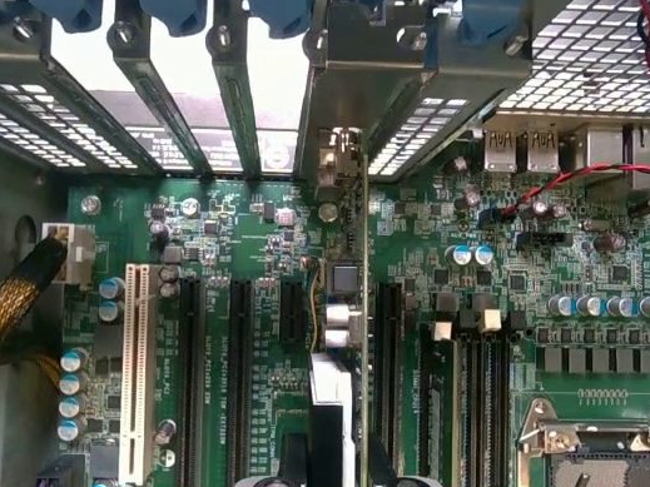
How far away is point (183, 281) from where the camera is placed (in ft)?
0.65

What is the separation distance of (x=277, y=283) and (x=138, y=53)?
120 mm

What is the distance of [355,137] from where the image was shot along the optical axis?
153 millimetres

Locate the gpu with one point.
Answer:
(336,327)

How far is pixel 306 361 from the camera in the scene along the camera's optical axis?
0.674 feet

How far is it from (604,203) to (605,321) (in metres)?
0.05

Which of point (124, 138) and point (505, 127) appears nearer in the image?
point (124, 138)

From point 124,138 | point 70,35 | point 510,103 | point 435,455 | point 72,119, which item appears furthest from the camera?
point 435,455

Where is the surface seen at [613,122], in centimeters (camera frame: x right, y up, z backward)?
(10.8, 4.6, -19.3)

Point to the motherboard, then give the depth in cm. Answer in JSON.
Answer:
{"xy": [496, 332], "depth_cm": 20.3}

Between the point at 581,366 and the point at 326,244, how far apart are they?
0.392 feet

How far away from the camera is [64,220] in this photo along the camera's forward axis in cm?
20.2

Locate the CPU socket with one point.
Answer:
[596, 471]

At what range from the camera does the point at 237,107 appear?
0.424 ft

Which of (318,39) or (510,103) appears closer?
(318,39)

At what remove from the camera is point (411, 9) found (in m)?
0.10

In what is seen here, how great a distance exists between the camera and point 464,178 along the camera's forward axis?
21.8 cm

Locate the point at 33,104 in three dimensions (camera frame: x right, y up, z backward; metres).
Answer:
(-0.076, 0.036, -0.125)

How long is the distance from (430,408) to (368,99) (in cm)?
13.9

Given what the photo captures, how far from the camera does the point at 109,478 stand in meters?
0.19
